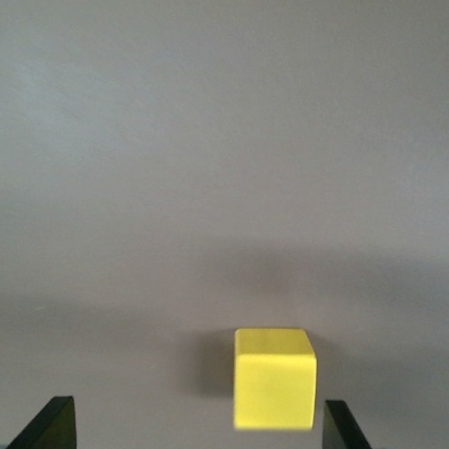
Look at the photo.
The real width of the yellow block located at [274, 377] is roughly 5.1cm.
The distance between the lens and the yellow block located at [274, 377] is 25.7cm.
